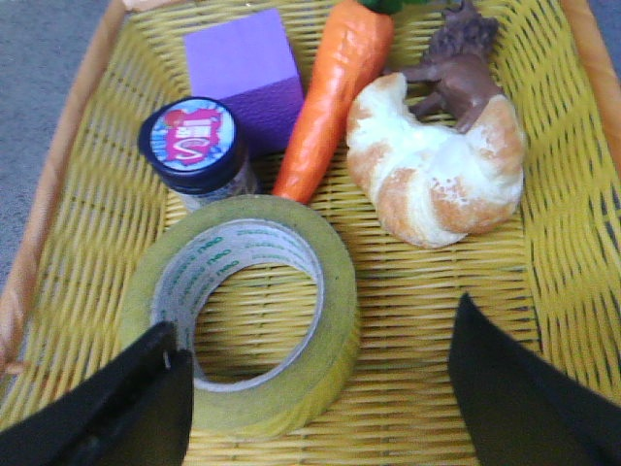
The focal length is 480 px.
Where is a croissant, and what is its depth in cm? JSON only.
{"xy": [441, 183], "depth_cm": 22.7}
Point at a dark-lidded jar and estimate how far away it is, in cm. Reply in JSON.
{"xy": [192, 143], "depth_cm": 23.5}
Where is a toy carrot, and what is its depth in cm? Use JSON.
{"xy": [359, 29], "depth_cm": 27.0}
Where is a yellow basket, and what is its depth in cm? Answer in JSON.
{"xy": [544, 274], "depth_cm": 24.6}
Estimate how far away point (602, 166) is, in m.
0.215
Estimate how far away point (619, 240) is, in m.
0.201
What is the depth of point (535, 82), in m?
0.269
